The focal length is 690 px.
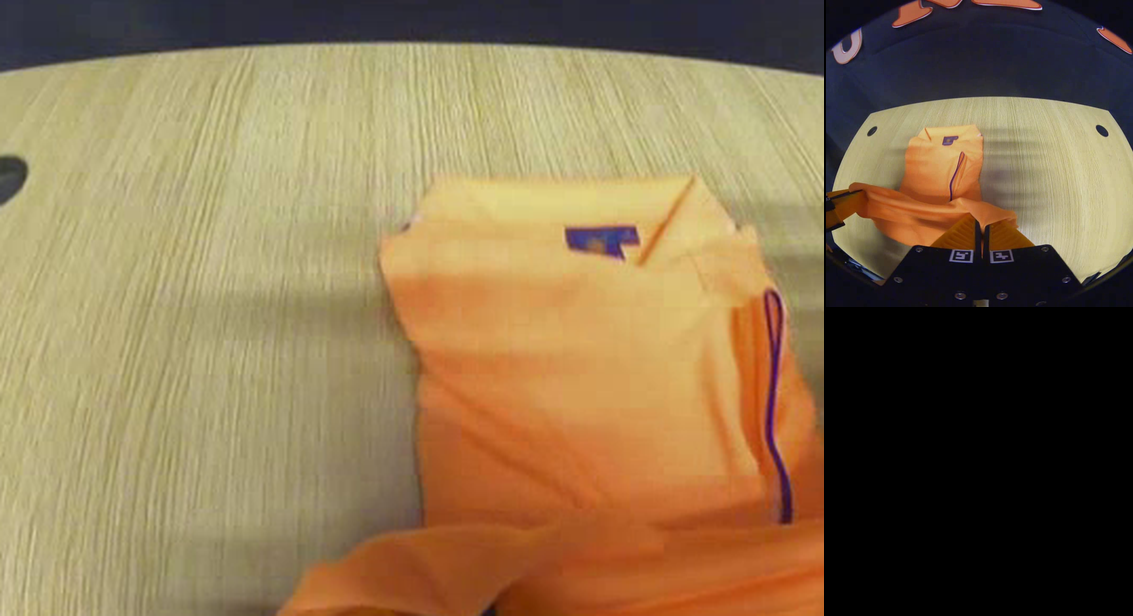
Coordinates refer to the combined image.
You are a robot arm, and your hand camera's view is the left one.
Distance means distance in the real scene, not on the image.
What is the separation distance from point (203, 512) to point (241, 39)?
0.337 meters

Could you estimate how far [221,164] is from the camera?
34.3 cm

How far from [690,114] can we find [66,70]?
17.02 inches

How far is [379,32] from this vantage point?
1.295 feet

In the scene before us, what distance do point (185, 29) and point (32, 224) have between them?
0.183 metres

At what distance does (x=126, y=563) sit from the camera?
0.216 metres

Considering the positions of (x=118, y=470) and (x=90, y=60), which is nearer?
(x=118, y=470)

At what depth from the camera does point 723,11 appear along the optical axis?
0.353 metres

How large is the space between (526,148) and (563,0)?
0.126m

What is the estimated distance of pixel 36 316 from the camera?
11.15 inches

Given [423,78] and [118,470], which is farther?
[423,78]

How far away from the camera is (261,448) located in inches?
9.64

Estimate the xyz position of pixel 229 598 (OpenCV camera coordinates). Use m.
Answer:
(-0.065, 0.114, 0.209)

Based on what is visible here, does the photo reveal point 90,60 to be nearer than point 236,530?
No

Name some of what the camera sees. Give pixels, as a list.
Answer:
- orange short-sleeved fabric shirt (630, 416)

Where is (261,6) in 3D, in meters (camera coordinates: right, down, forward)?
(-0.097, -0.214, 0.379)

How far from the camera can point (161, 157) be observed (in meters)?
0.350

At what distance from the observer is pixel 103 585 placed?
0.210 m
